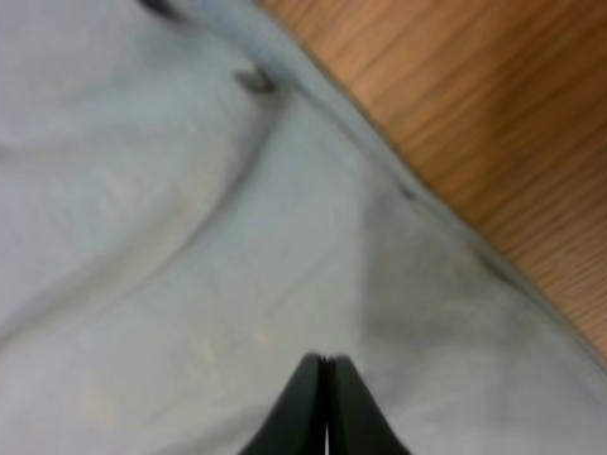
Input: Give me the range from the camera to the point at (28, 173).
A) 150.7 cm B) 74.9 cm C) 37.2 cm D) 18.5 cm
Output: D
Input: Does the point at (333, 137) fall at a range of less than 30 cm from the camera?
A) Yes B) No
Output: A
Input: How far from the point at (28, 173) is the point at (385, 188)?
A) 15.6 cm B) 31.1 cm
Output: A
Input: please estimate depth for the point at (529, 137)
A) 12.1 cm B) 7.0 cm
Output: A
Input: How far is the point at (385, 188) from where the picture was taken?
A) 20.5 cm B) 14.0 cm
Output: B
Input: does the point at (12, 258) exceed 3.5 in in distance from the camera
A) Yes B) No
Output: A
